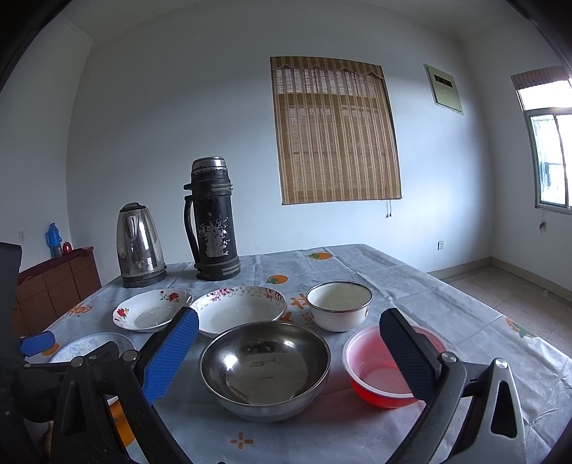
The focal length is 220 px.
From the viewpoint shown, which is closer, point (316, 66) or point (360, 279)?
point (360, 279)

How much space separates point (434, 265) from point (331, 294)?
7.953 feet

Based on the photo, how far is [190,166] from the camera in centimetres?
171.5

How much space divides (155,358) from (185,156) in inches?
79.65

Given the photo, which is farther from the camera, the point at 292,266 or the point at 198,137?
the point at 198,137

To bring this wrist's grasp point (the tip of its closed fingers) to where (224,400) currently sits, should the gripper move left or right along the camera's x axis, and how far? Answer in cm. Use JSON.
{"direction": "left", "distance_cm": 5.2}

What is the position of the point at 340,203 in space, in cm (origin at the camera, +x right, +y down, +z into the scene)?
(46.8, -38.1, 192.5)

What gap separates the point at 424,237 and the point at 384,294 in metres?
2.125

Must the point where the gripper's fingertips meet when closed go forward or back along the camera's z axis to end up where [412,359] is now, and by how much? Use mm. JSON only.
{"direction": "back", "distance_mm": 60}

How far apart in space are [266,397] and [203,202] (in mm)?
491

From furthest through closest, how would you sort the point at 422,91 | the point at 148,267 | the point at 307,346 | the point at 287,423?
the point at 422,91, the point at 148,267, the point at 307,346, the point at 287,423

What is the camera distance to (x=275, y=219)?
1.896 metres

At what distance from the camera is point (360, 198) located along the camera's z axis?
1.950 m

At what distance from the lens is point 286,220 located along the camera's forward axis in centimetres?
190.7

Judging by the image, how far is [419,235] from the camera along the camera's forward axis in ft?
6.799

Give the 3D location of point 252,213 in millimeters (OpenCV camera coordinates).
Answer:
(-311, -277, 1864)

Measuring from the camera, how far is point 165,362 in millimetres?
70

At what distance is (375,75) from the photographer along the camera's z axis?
65.47 inches

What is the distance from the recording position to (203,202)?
0.538 meters

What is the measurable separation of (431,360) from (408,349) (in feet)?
0.045

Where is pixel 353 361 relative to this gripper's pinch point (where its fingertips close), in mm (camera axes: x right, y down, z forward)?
(68, 85, 73)

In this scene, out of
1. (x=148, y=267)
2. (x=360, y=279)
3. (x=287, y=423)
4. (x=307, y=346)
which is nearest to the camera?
(x=287, y=423)

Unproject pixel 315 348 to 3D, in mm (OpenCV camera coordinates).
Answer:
(28, 107, 208)

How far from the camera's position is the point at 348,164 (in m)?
1.879

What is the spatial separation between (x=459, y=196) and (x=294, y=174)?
2043mm

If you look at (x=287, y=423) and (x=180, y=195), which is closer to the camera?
(x=287, y=423)

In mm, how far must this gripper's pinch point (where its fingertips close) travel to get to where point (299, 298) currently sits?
318
